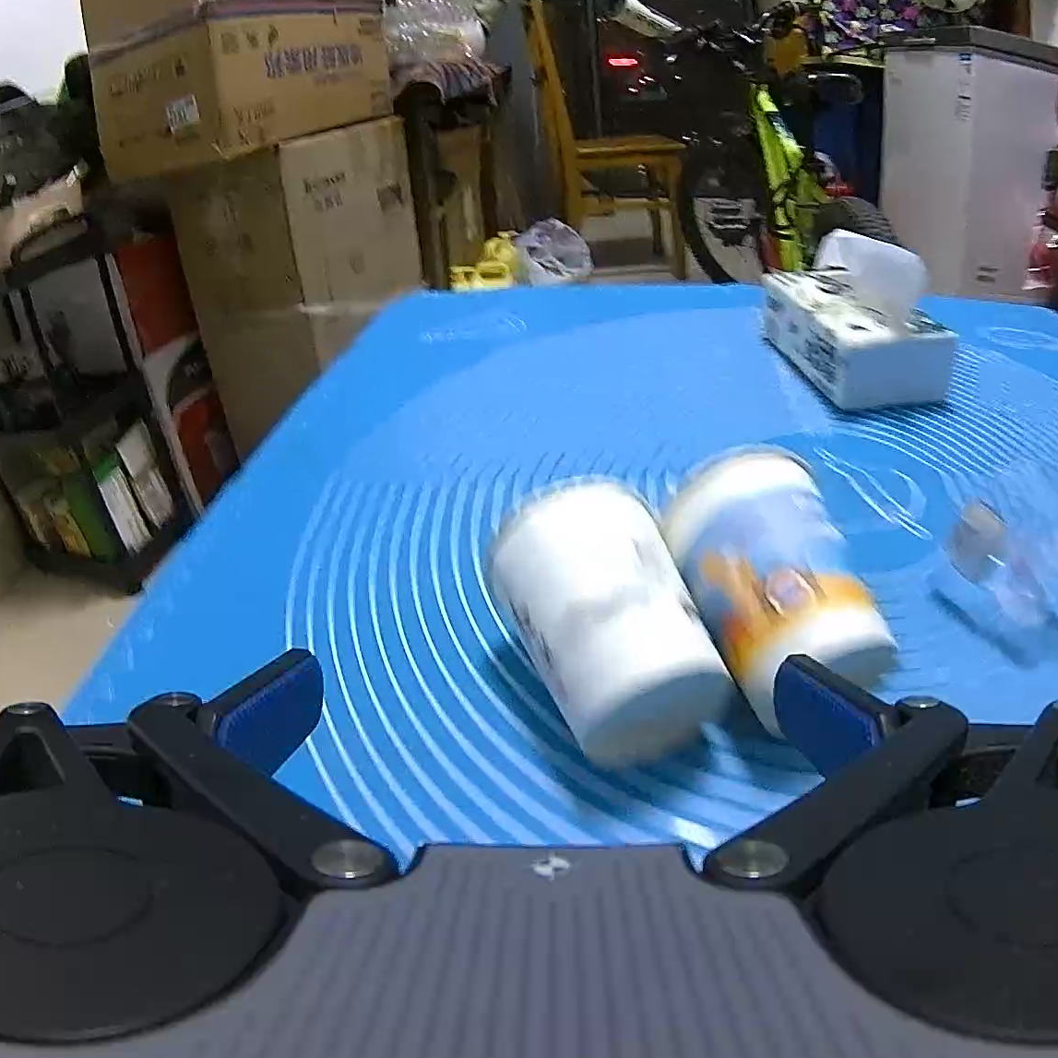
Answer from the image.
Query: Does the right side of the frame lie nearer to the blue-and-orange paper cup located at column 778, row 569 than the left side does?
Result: yes
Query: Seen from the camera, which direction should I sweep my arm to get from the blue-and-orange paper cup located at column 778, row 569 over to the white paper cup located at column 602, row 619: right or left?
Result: left
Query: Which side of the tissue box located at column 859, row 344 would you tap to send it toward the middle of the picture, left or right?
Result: right
